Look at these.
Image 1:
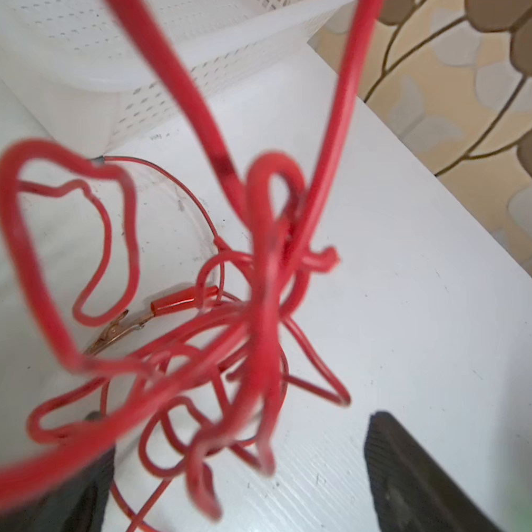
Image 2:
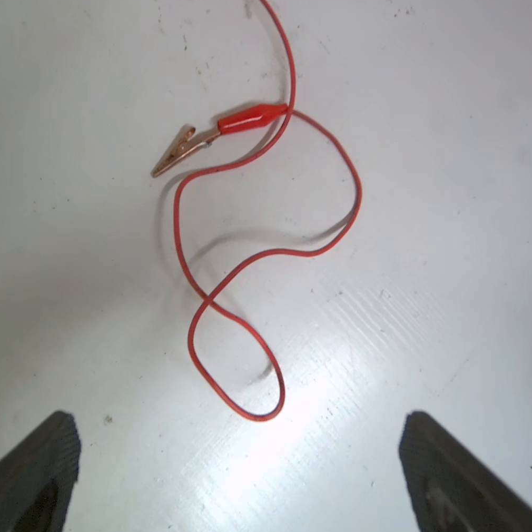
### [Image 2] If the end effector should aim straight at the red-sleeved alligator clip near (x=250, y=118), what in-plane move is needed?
0.8cm right and 5.1cm up, then it's aligned.

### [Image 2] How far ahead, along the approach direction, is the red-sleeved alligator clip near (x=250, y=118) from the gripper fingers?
14.8cm or so.

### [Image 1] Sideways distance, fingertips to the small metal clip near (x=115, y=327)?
Around 6.9cm left.

